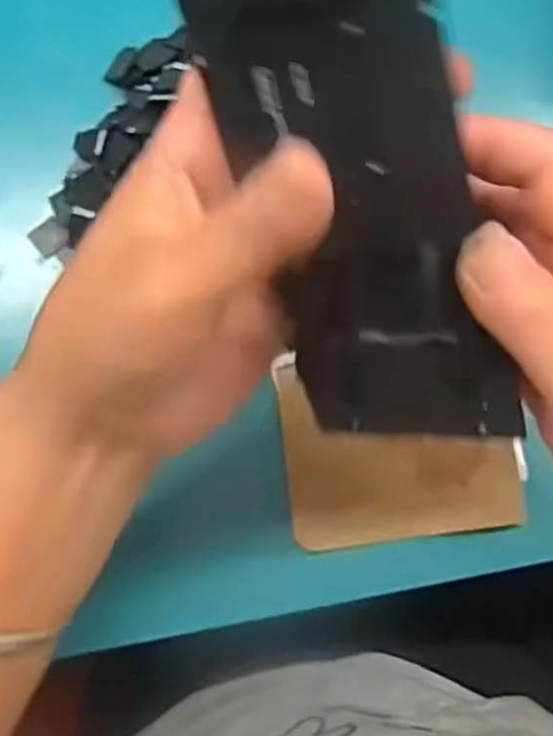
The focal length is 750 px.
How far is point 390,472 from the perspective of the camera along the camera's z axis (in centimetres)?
31.8

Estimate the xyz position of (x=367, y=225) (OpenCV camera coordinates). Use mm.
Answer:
(25, -38, 200)

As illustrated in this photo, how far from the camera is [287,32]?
0.18 meters

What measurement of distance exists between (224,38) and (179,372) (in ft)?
0.29

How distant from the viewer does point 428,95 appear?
178 millimetres

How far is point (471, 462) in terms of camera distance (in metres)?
0.31

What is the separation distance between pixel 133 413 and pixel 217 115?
3.37 inches

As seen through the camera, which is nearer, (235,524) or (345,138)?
(345,138)

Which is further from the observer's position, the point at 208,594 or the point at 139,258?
the point at 208,594

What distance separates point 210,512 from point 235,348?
0.12m

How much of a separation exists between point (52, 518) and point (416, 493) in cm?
14.8

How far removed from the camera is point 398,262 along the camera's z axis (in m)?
0.20

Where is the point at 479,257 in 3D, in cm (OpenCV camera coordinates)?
(5.2, -2.8, 18.6)

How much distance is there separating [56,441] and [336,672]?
0.735 feet

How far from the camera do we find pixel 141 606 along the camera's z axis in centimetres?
32.4

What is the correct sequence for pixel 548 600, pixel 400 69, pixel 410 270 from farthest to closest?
pixel 548 600 > pixel 410 270 > pixel 400 69

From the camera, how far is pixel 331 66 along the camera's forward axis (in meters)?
0.18

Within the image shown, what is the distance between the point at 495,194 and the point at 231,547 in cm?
21.0

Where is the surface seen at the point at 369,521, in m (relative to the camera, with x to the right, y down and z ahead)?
(0.040, 0.065, 0.318)

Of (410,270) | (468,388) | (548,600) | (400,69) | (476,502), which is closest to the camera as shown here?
(400,69)

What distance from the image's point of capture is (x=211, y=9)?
0.19 m

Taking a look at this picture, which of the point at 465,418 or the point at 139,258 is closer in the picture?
the point at 139,258

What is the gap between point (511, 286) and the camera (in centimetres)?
18.4
